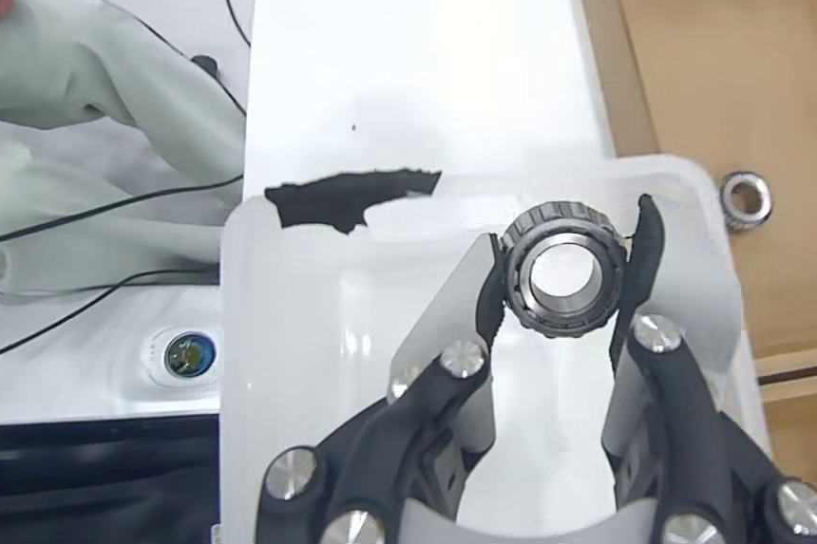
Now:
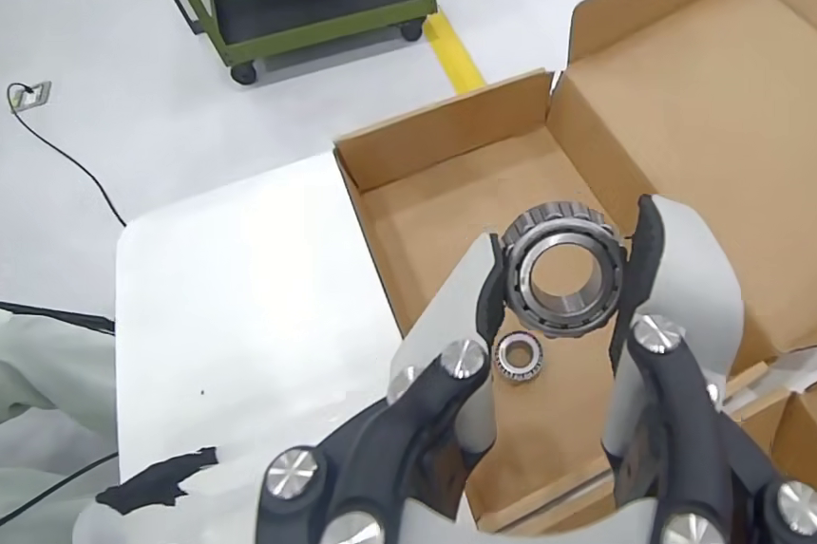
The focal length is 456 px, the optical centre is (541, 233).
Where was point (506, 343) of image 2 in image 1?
[737, 180]
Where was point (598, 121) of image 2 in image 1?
out of view
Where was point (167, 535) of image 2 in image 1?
[305, 272]
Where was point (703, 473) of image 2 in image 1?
on the gripper
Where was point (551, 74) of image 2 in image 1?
out of view
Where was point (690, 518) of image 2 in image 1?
on the gripper
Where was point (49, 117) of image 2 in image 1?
out of view
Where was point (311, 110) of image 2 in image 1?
out of view
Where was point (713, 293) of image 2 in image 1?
moved
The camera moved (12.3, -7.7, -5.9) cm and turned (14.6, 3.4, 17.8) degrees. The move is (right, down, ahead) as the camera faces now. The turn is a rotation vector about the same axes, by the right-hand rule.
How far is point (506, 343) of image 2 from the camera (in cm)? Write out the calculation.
Same point in image 1: (737, 180)
Lens distortion: small
Corrected for the turn = (737, 180) rotated by (-14.6, -3.4, -17.8) degrees = (697, 243)
Disparity in x = 697 - 506 = 191 px
Pixels from centre = 697 - 541 = 156 px
Depth = (focal length × move right - pixels from centre × move ahead) / disparity = (456 × 12.3 - 156 × (-5.9)) / 191 = (5608.8 - (-920.4)) / 191 = 6529.2 / 191 = 34.2 cm
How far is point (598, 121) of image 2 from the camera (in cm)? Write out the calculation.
Same point in image 1: out of view, so can't triangulate
Depth ≈ 39.4 cm
